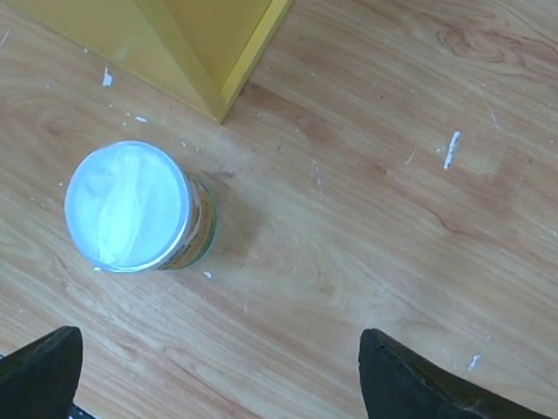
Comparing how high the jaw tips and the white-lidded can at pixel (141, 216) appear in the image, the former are lower.
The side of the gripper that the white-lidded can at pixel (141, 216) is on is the left.
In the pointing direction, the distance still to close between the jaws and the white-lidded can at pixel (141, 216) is 0.129 metres.
